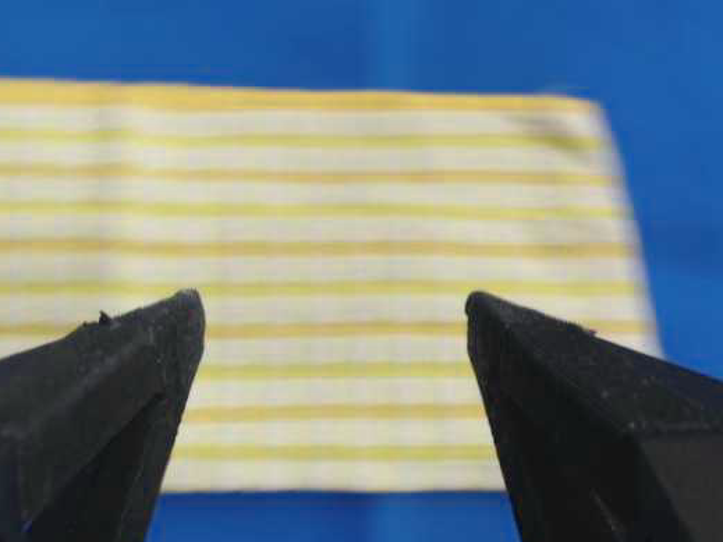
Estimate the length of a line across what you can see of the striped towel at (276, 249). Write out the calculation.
True size: about 13.3 cm
Opposite edges: (268, 489), (283, 90)
Size in pixels = sqrt((283 - 268)^2 + (489 - 90)^2) = 399 px
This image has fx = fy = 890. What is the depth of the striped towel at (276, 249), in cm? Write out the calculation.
Depth = focal length * true size / size in pixels = 890 * 13.3 / 399 = 29.7 cm
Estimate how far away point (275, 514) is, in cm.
26.7
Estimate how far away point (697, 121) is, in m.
0.320
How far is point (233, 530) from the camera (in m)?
0.265
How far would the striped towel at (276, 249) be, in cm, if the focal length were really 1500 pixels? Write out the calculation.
Depth = focal length * true size / size in pixels = 1500 * 13.3 / 399 = 50.0 cm
